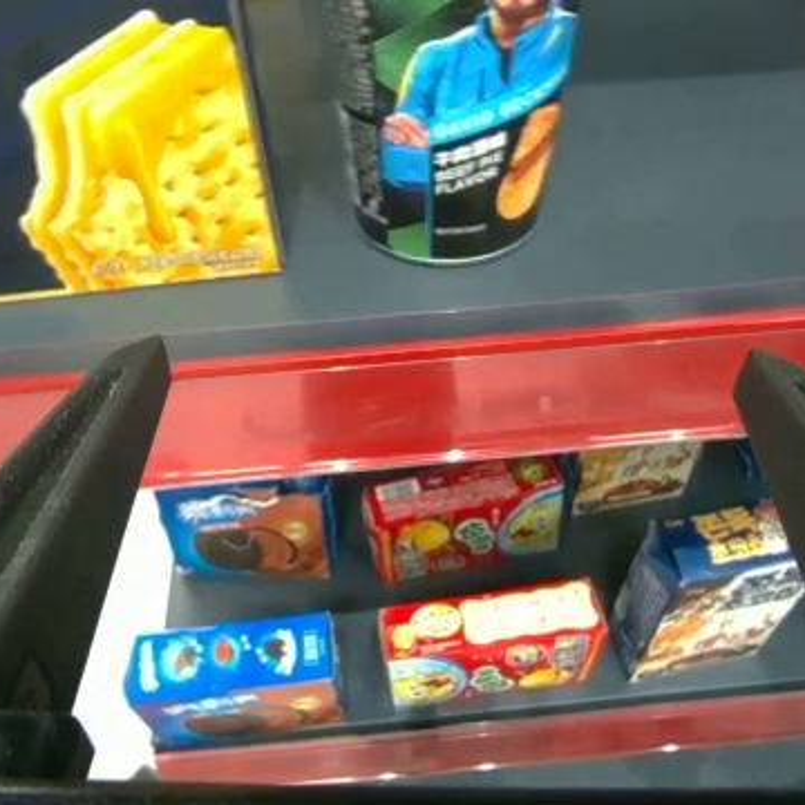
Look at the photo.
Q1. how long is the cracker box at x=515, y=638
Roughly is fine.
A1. It comes to about 0.14 meters.

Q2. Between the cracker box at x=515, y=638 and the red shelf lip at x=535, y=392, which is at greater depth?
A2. The farther one is the cracker box.

